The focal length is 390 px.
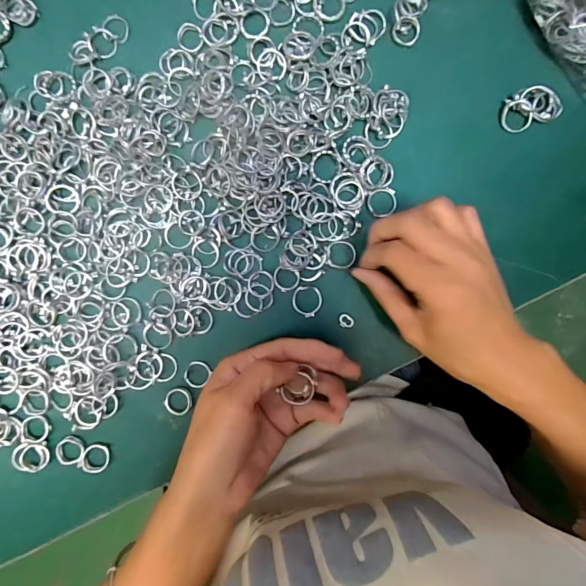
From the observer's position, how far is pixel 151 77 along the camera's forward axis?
10.76 inches

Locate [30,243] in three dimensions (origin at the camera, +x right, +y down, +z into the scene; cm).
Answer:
(-19.8, -3.8, 27.9)

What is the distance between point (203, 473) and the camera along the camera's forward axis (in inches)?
8.81

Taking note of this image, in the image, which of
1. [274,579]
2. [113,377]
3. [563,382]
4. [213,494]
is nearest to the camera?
[274,579]

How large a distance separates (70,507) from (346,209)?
0.307 meters

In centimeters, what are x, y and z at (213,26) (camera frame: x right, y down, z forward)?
(-6.0, -20.1, 27.5)

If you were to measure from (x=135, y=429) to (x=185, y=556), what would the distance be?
0.098 meters

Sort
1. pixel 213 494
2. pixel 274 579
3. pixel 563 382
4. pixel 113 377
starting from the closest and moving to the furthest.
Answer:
pixel 274 579, pixel 213 494, pixel 563 382, pixel 113 377

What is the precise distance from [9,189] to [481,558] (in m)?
0.363

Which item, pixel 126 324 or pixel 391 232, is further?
pixel 126 324

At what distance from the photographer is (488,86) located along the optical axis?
0.941ft

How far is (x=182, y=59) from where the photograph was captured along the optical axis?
0.895 ft

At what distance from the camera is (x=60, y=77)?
10.64 inches

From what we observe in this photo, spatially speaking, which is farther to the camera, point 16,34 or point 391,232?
point 16,34

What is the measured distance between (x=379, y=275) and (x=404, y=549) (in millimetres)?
147

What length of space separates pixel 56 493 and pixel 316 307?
244 millimetres

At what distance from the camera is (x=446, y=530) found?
199 millimetres

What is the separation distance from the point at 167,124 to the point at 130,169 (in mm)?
44

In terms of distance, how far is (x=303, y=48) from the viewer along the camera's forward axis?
10.84 inches

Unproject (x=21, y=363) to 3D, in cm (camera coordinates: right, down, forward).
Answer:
(-20.4, 5.2, 28.5)

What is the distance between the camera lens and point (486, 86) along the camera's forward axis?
28.7cm

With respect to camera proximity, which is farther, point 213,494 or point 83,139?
point 83,139

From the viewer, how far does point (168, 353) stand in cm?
29.2
